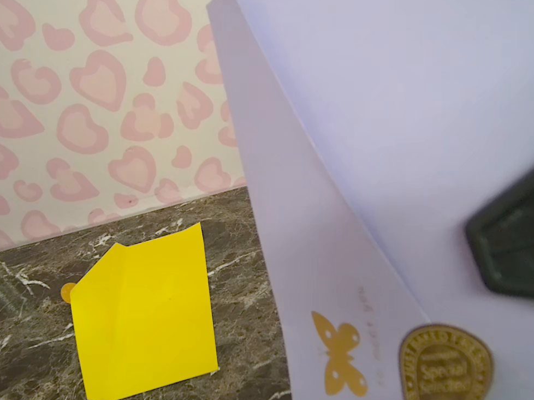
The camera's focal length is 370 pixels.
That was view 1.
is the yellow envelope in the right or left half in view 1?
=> left
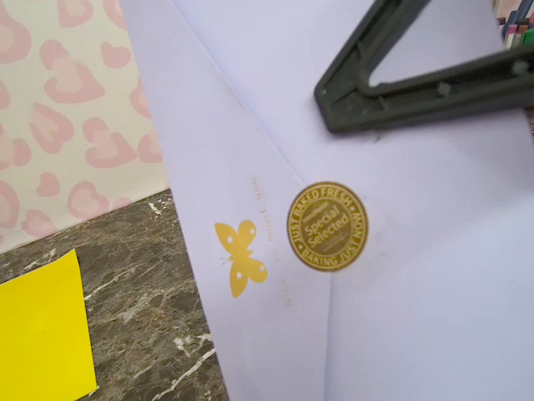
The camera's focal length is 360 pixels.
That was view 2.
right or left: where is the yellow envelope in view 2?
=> left
